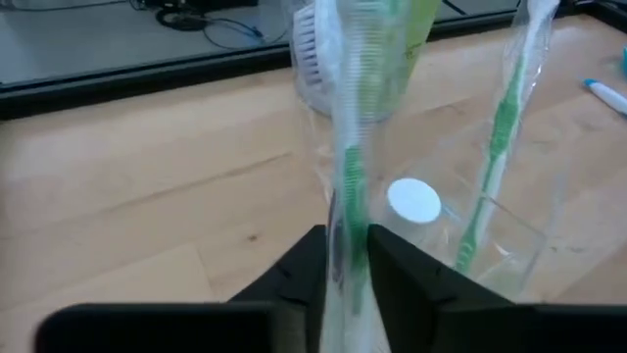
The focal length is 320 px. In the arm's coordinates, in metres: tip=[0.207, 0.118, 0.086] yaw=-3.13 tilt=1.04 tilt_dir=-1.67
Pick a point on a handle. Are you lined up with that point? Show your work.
Handle: pixel (345, 240)
Where the gripper would land if it went straight down: (345, 235)
Gap right in the picture: about -0.001 m
Gap up in the picture: about -0.004 m
Picture right, in the arm's axes = (cos(yaw), sin(yaw)) = (cos(-3.13), sin(-3.13)) = (-1.000, -0.012)
Picture up, in the arm's axes = (-sin(yaw), cos(yaw)) = (0.012, -1.000)
Move = gap right * picture right + gap up * picture up = -0.001 * (-1.000, -0.012) + (-0.004) * (0.012, -1.000) = (0.001, 0.004) m
New position = tip + move = (0.207, 0.118) + (0.001, 0.004) = (0.208, 0.122) m
Distance to move = sqrt(0.001^2 + 0.004^2) = 0.004 m
Lined up (within 0.02 m)? 0.004 < 0.02, so yes
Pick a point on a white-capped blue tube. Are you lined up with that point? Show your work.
White-capped blue tube: pixel (413, 200)
Where the gripper would land if it went straight down: (345, 235)
Gap right in the picture: about 0.030 m
Gap up in the picture: about 0.020 m
Picture right, in the arm's axes = (cos(yaw), sin(yaw)) = (cos(-3.13), sin(-3.13)) = (-1.000, -0.012)
Picture up, in the arm's axes = (-sin(yaw), cos(yaw)) = (0.012, -1.000)
Move = gap right * picture right + gap up * picture up = 0.030 * (-1.000, -0.012) + 0.020 * (0.012, -1.000) = (-0.030, -0.020) m
New position = tip + move = (0.207, 0.118) + (-0.030, -0.020) = (0.177, 0.098) m
Distance to move = sqrt((-0.030)^2 + (-0.020)^2) = 0.036 m
Lined up (within 0.02 m)? 0.036 >= 0.02, so no
